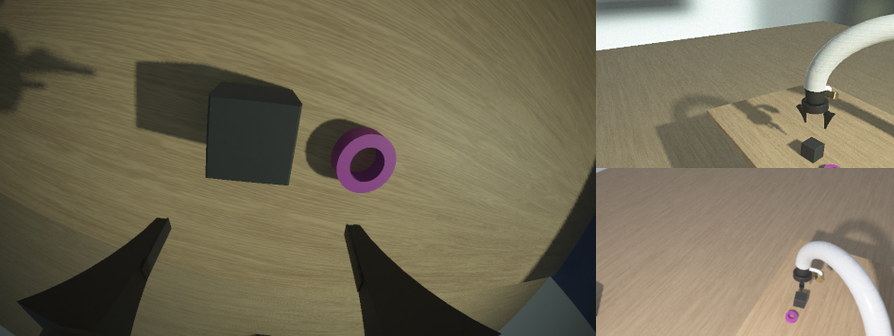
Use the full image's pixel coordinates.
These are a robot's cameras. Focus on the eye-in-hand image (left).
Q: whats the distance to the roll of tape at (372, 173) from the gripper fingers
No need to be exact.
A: The distance from the fingertips to the roll of tape at (372, 173) is 0.16 m.
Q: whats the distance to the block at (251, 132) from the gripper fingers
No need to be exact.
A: The distance from the fingertips to the block at (251, 132) is 0.07 m.
